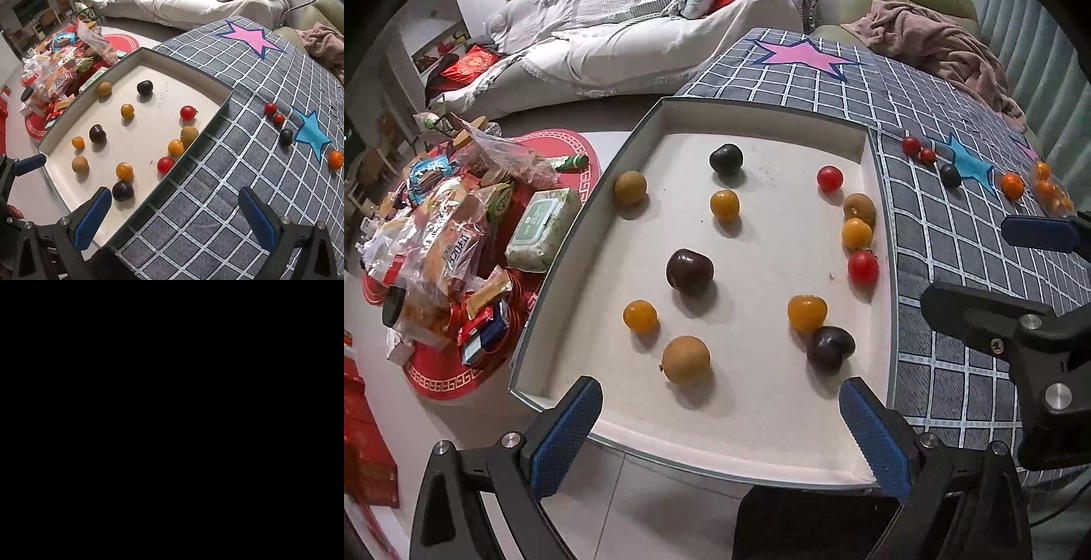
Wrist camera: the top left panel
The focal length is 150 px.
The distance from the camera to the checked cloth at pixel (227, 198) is 0.180 meters.
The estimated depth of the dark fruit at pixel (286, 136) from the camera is 0.191 meters.
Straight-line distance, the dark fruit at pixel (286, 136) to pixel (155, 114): 0.213 meters.
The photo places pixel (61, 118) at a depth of 0.215 meters.
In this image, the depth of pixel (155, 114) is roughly 0.234 meters.
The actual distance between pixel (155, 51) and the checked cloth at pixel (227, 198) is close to 0.281 meters.
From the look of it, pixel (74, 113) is 0.235 meters from the camera.
